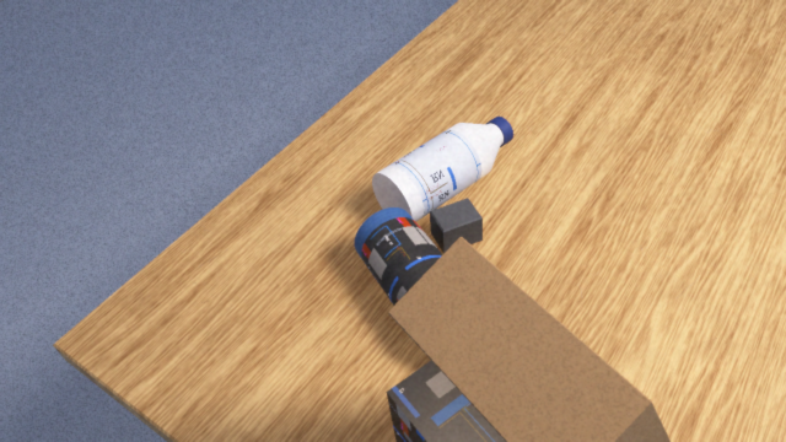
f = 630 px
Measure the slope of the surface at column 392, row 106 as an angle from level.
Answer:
0 degrees
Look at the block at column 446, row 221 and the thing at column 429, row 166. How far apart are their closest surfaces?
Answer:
0.7 cm
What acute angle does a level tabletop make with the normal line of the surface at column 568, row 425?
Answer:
65 degrees
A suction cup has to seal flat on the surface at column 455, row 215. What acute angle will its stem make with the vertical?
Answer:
0 degrees
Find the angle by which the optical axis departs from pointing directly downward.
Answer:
44 degrees
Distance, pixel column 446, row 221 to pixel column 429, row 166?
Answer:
5.7 cm
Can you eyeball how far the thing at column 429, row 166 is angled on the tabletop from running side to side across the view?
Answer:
39 degrees
